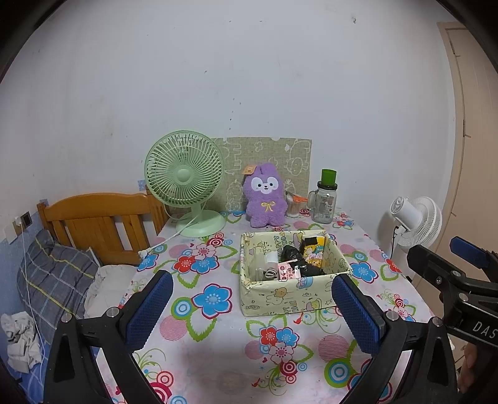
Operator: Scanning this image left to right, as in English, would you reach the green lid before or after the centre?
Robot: after
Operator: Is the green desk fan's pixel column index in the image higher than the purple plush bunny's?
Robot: no
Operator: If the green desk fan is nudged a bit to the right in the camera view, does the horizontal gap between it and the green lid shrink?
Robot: yes
